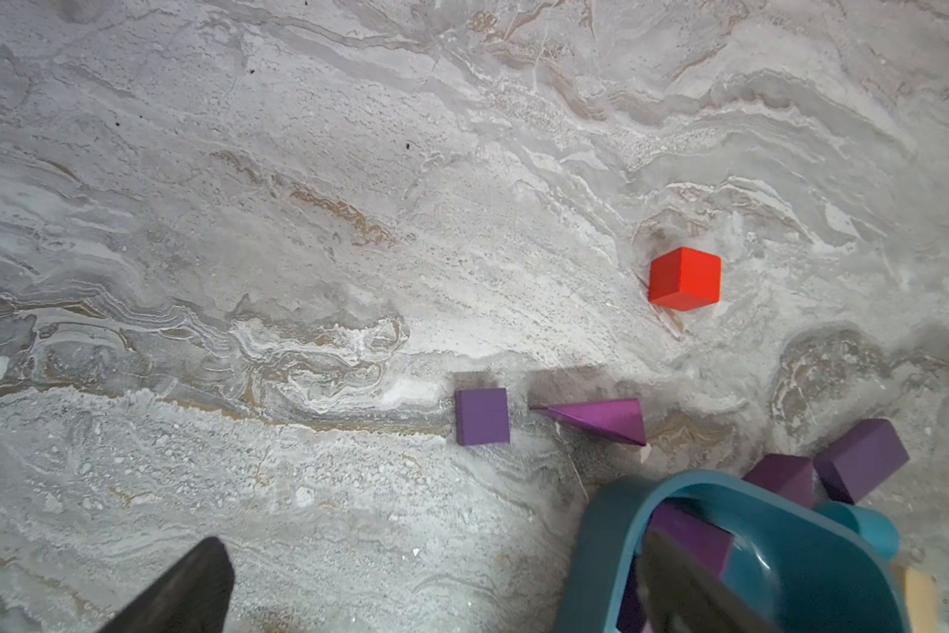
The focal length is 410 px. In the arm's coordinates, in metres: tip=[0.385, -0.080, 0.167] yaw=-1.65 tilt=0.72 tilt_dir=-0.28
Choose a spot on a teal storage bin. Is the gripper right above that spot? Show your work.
Teal storage bin: at (808, 574)
Going straight down, the gripper lands at: (391, 473)
Error right in the image: about 0.243 m
Error up in the image: about -0.057 m
Image right, in the arm's axes = (cos(yaw), sin(yaw)) = (cos(-1.65), sin(-1.65)) = (-0.079, -0.997)
Image up, in the arm's axes = (-sin(yaw), cos(yaw)) = (0.997, -0.079)
Move = error right * image right + error up * image up = 0.243 * (-0.079, -0.997) + (-0.057) * (0.997, -0.079) = (-0.076, -0.238) m
New position = tip + move = (0.385, -0.080) + (-0.076, -0.238) = (0.309, -0.318) m
Length of the move = sqrt((-0.076)^2 + (-0.238)^2) = 0.250 m
Lined up (within 0.02 m)? 0.250 >= 0.02, so no
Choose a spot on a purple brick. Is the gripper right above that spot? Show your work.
Purple brick: at (865, 456)
Going straight down, the gripper lands at: (391, 473)
Error right in the image: about 0.317 m
Error up in the image: about 0.003 m
Image right, in the arm's axes = (cos(yaw), sin(yaw)) = (cos(-1.65), sin(-1.65)) = (-0.079, -0.997)
Image up, in the arm's axes = (-sin(yaw), cos(yaw)) = (0.997, -0.079)
Move = error right * image right + error up * image up = 0.317 * (-0.079, -0.997) + 0.003 * (0.997, -0.079) = (-0.022, -0.316) m
New position = tip + move = (0.385, -0.080) + (-0.022, -0.316) = (0.363, -0.396) m
Length of the move = sqrt((-0.022)^2 + (-0.316)^2) = 0.317 m
Lined up (within 0.02 m)? 0.317 >= 0.02, so no
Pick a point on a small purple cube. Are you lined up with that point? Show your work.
Small purple cube: at (483, 418)
Going straight down, the gripper lands at: (391, 473)
Error right in the image: about 0.051 m
Error up in the image: about 0.028 m
Image right, in the arm's axes = (cos(yaw), sin(yaw)) = (cos(-1.65), sin(-1.65)) = (-0.079, -0.997)
Image up, in the arm's axes = (-sin(yaw), cos(yaw)) = (0.997, -0.079)
Move = error right * image right + error up * image up = 0.051 * (-0.079, -0.997) + 0.028 * (0.997, -0.079) = (0.024, -0.053) m
New position = tip + move = (0.385, -0.080) + (0.024, -0.053) = (0.409, -0.133) m
Length of the move = sqrt(0.024^2 + (-0.053)^2) = 0.058 m
Lined up (within 0.02 m)? 0.058 >= 0.02, so no
